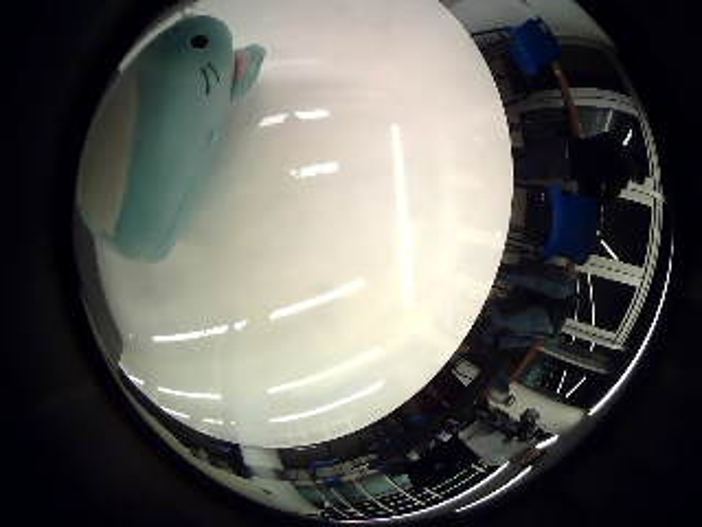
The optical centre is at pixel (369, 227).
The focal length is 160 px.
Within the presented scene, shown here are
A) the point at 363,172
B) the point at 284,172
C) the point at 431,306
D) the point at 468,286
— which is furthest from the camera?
the point at 468,286

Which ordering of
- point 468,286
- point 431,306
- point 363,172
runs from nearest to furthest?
1. point 363,172
2. point 431,306
3. point 468,286

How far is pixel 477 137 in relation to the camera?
0.615 ft

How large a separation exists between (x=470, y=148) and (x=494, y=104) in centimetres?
16.1

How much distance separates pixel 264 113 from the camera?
0.273 feet

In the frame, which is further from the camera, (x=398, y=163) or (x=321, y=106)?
(x=398, y=163)

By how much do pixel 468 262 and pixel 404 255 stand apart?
0.126 metres

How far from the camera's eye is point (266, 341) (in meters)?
0.103

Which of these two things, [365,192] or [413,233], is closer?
[365,192]

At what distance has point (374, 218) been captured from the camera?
5.28 inches

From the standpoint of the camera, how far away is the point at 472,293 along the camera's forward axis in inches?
9.41

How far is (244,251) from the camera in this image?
3.62 inches

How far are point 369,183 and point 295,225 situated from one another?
65mm

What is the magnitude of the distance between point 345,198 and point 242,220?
0.243 ft

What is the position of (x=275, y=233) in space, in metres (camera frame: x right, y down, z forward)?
(-0.066, 0.007, 0.101)

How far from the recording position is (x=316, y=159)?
10.6 centimetres

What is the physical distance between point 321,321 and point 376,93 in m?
0.201

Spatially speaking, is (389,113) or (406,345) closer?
(389,113)

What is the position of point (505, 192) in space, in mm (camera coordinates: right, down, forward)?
(251, -59, 250)

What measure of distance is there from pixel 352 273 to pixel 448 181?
0.140m

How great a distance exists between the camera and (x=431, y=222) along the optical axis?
0.165 m

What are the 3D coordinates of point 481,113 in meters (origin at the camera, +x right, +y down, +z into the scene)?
(0.168, -0.170, 0.190)

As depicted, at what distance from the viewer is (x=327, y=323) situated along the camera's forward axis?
12.8cm
